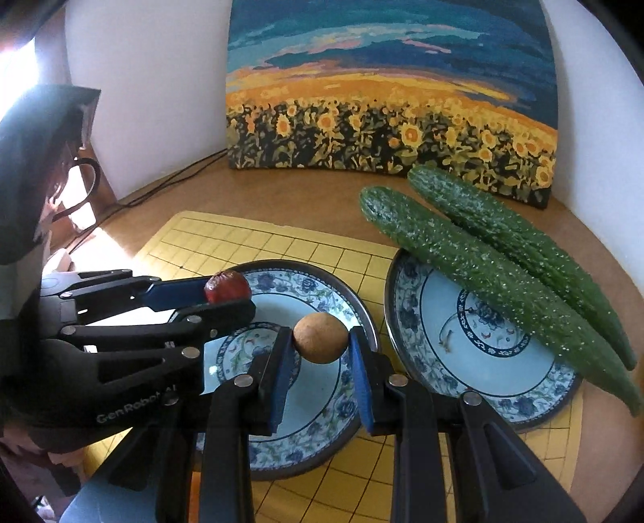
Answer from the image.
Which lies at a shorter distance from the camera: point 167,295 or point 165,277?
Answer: point 167,295
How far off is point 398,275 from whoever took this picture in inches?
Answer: 6.5
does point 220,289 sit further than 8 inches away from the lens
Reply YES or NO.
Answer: NO
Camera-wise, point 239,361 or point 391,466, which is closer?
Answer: point 391,466
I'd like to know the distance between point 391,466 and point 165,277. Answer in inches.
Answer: 9.4
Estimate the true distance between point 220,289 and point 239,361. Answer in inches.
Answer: 1.9
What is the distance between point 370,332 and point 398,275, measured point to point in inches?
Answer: 1.9
